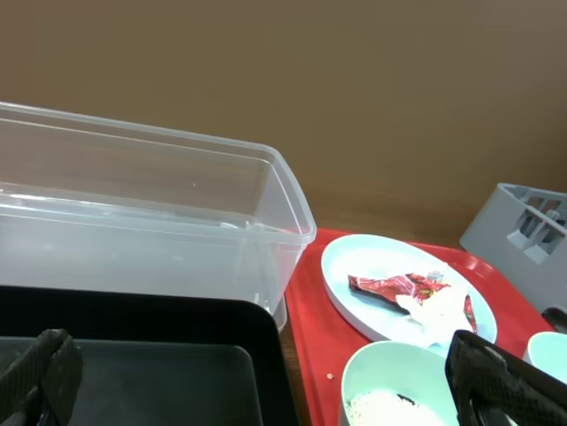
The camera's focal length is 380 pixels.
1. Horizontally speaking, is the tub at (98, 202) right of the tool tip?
No
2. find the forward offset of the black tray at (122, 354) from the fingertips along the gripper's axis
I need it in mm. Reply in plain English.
133 mm ahead.
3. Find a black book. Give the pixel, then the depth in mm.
I can't spot any black book.
